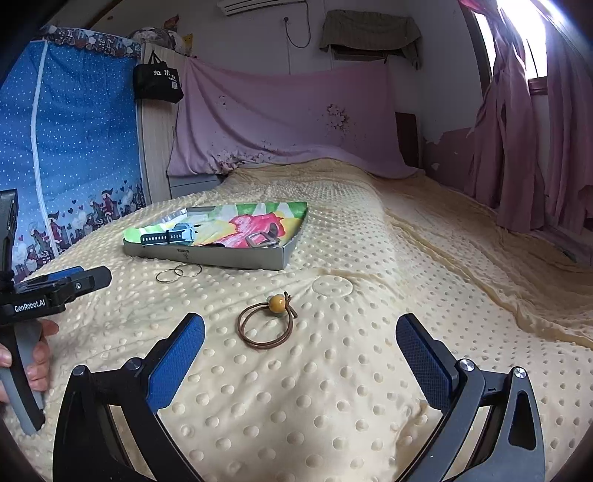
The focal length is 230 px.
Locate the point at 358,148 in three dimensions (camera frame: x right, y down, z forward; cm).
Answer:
(44.6, -75.2, 153.1)

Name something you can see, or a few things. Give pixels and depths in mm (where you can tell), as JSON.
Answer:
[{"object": "amber bead", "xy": [277, 303], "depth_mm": 221}, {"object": "blue fabric wardrobe", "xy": [67, 148]}]

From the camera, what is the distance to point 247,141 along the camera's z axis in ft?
4.73

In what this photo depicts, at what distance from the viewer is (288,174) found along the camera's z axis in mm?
1288

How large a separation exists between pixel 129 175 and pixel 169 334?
4.225 ft

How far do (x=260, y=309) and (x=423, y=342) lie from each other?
0.18m

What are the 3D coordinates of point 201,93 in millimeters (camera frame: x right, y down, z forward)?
(-800, -1294, 1435)

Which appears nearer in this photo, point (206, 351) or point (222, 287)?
point (206, 351)

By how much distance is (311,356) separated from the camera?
17.9cm

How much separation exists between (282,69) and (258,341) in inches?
78.76

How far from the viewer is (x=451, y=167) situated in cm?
109.9

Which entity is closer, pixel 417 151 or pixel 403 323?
pixel 403 323

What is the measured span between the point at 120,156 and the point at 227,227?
104.4 cm

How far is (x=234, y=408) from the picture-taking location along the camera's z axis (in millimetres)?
133

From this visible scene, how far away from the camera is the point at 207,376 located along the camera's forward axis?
0.508ft

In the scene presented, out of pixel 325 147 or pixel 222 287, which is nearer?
pixel 222 287

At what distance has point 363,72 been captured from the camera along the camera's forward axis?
1350 mm

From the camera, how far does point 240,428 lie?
11.8 cm
